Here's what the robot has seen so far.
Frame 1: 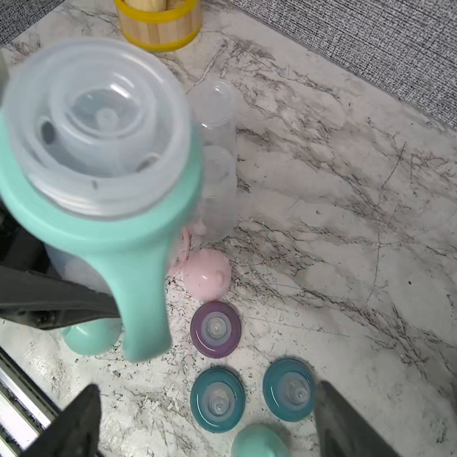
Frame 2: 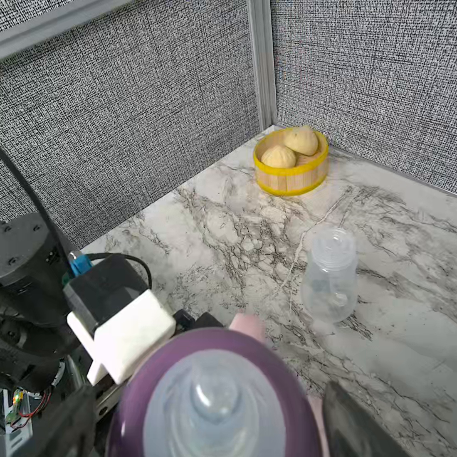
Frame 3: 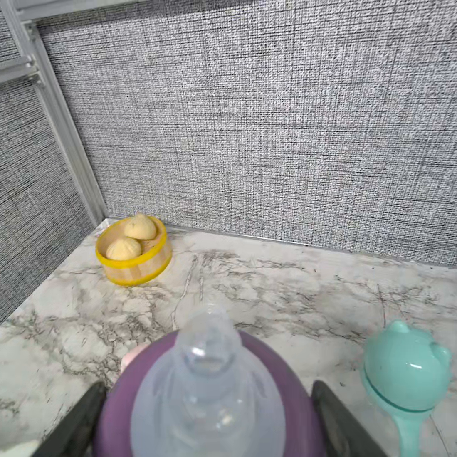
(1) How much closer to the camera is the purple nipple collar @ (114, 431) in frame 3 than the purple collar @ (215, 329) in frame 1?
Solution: 285 mm
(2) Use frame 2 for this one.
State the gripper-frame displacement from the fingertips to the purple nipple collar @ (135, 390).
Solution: left by 24 mm / up by 8 mm / back by 2 mm
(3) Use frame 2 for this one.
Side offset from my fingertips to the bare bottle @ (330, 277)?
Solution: right by 151 mm
